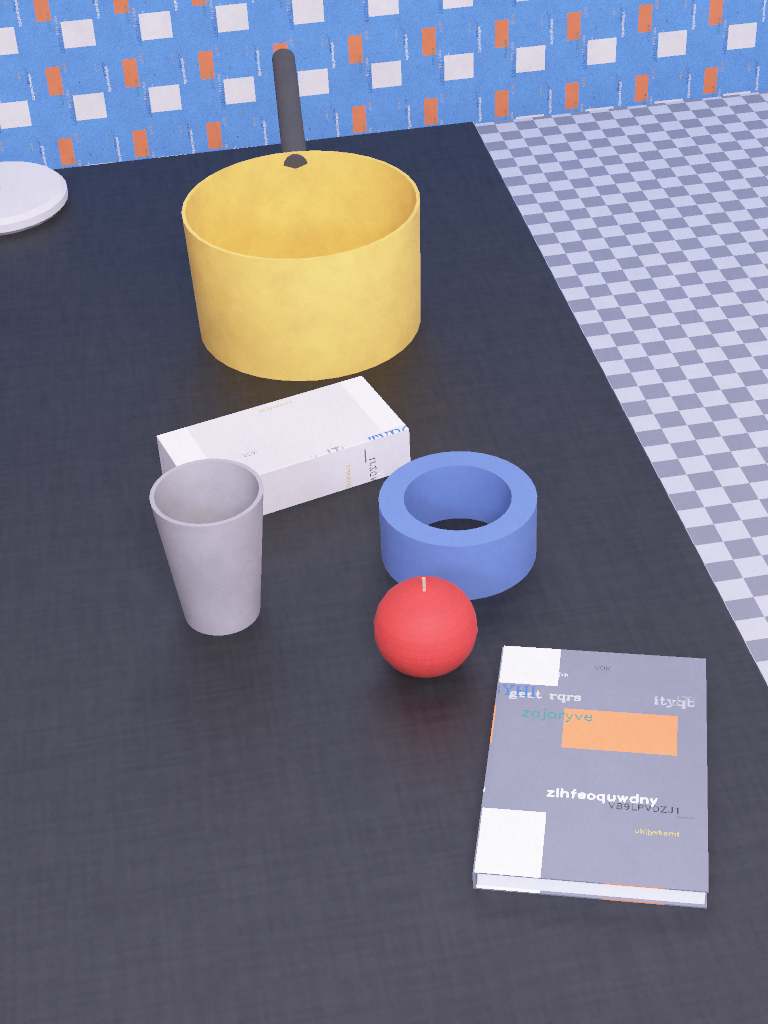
Between the point at <306, 200> and the box at <301, 442>, the one that lies farther from the camera is the point at <306, 200>.
Between the book at <597, 778> and the pot at <304, 219>, the one that lies farther from the camera is the pot.
Between the point at <443, 541> and the point at <670, 137>, the one that lies farther from the camera is the point at <670, 137>.
Between the point at <389, 347> and the point at <447, 487>, the one that lies farther from the camera is the point at <389, 347>.
